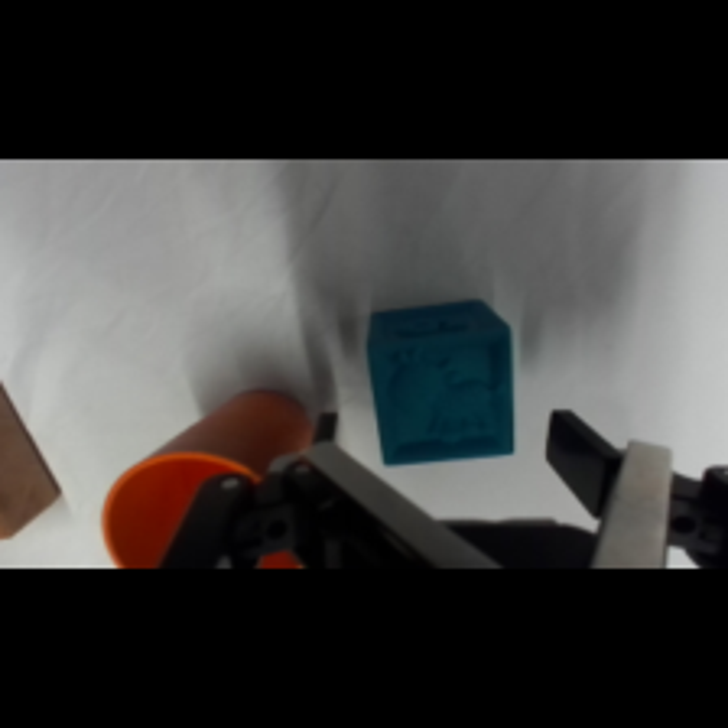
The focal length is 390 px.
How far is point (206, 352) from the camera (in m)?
0.20
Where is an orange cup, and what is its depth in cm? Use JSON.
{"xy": [144, 508], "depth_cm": 16.3}
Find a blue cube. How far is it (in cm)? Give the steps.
Position in the image: (440, 375)
Endpoints: (374, 389), (510, 376)
Size in the image = sqrt((510 - 374)**2 + (389 - 376)**2) = 137 px
Actual size ~ 5.2 cm
Depth = focal length * actual size / size in the image = 390 * 5.2 / 137 = 14.8 cm
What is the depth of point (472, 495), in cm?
21.9
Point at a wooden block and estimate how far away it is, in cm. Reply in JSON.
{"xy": [27, 485], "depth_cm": 21.9}
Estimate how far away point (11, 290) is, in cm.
20.0
